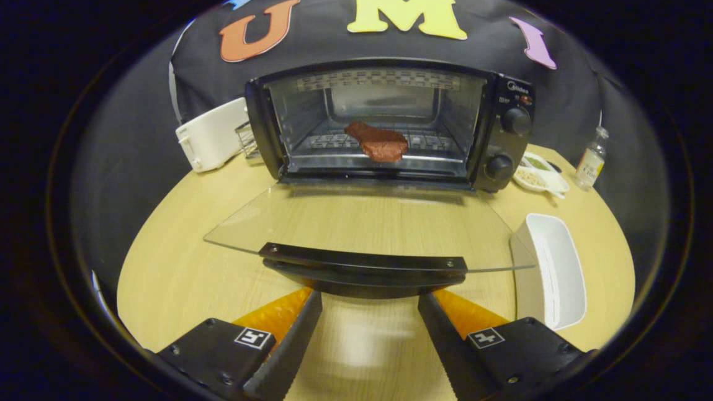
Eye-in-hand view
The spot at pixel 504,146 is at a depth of 18.5 centimeters.
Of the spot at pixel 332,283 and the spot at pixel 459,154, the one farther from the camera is the spot at pixel 459,154.
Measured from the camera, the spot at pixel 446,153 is 27.6 centimeters away.
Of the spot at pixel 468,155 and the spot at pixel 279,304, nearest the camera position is the spot at pixel 279,304.
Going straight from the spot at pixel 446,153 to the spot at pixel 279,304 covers 29.9 centimeters.
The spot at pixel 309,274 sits 10.8 centimeters from the camera.
